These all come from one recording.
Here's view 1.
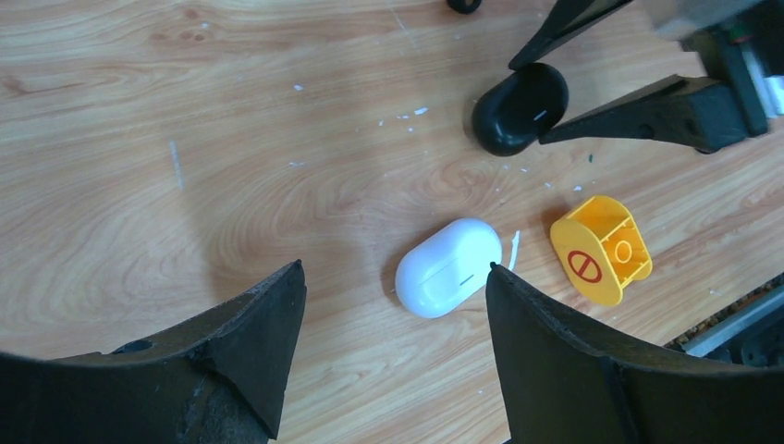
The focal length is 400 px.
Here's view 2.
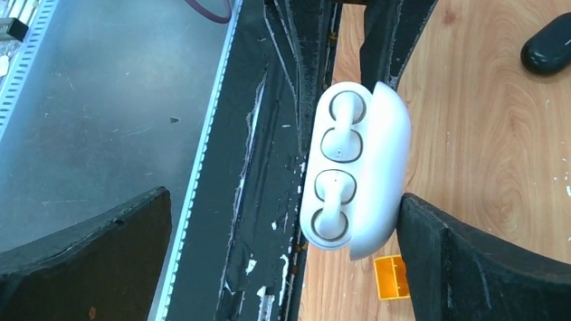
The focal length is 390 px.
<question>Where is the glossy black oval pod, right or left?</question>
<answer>right</answer>
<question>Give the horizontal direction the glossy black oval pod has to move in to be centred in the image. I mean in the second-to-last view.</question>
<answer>left</answer>
